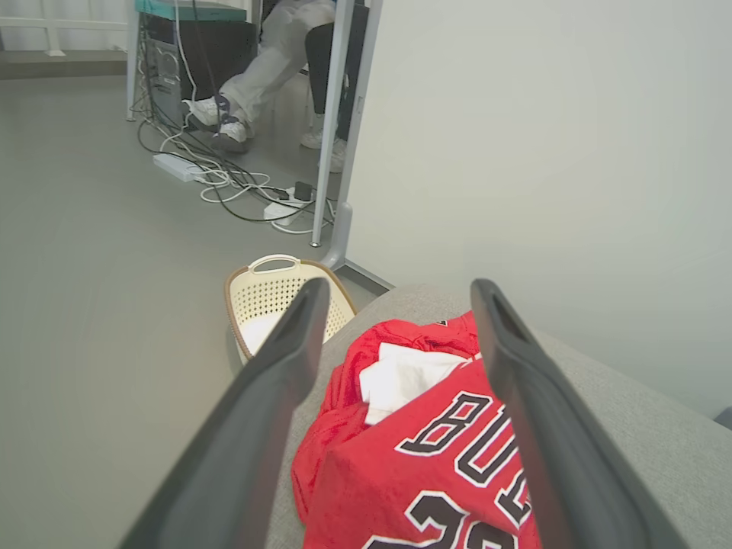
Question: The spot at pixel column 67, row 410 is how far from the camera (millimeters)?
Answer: Looks like 720 millimeters.

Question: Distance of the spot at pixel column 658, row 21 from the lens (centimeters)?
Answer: Estimated at 48.1 centimeters.

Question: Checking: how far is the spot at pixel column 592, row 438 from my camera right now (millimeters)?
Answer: Its depth is about 58 millimeters.

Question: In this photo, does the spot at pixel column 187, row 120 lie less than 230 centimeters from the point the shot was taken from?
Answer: yep

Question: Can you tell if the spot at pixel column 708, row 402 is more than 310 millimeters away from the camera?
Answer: yep

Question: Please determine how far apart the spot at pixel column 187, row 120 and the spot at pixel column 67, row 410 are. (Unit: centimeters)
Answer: Close to 106.8 centimeters.

